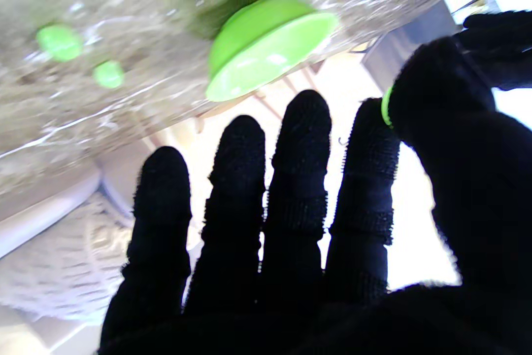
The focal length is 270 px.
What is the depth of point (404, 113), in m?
0.075
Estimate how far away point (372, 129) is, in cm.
10.5
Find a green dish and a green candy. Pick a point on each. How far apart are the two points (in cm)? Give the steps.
Green dish: at (271, 35), depth ≈ 21.6 cm
Green candy: at (59, 41), depth ≈ 16.5 cm
Gap across the image ≈ 13.6 cm
Depth gap = 21.6 − 16.5 = 5.1 cm
Straight-line distance = √(gap across the image² + depth gap²) = √(13.6² + 5.1²) = 14.5 cm
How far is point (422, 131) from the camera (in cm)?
6.8
